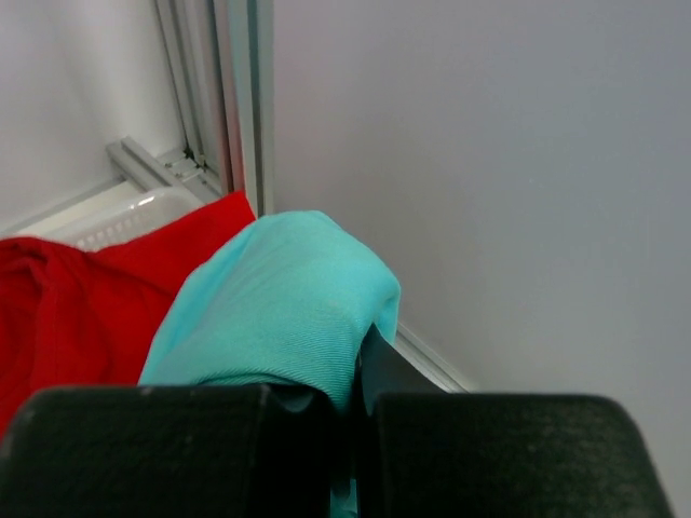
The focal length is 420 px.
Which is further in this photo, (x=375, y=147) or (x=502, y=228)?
(x=375, y=147)

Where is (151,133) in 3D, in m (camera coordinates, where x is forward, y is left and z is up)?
(0.646, 0.306, 0.198)

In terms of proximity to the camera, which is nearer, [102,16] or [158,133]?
[102,16]

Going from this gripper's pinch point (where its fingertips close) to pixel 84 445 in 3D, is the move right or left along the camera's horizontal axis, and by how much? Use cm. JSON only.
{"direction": "left", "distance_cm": 2.0}

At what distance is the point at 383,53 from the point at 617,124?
183mm

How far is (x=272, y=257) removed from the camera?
0.118 meters

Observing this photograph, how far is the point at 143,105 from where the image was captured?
605 mm

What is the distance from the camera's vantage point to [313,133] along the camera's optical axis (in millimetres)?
458

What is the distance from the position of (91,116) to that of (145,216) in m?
0.200

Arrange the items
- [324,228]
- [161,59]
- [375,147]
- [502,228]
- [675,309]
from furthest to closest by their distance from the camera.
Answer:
[161,59]
[375,147]
[502,228]
[675,309]
[324,228]

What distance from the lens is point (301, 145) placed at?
48.1 centimetres

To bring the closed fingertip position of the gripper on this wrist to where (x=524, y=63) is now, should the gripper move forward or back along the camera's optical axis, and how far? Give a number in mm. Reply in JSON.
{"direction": "forward", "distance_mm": 121}

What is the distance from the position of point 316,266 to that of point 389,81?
29.1 centimetres

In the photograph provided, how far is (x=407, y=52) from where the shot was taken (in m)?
0.326

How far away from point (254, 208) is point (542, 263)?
10.57 inches

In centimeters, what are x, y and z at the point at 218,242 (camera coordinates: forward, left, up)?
(37.6, 11.7, 1.8)

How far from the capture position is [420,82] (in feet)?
1.094

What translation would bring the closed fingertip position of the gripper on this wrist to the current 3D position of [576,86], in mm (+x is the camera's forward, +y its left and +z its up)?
(108, -140, 125)

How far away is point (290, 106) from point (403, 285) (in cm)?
23.9

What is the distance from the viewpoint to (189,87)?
23.90 inches

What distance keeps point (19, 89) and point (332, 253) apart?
1.822 ft

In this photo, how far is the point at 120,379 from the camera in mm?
367

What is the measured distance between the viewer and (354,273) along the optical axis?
11.2 centimetres

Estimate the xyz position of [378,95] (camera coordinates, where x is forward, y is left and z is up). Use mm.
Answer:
(370, -25, 146)

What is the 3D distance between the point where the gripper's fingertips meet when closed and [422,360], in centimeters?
38.6

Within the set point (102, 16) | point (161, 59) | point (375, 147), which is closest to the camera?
point (375, 147)

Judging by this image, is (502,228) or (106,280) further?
(106,280)
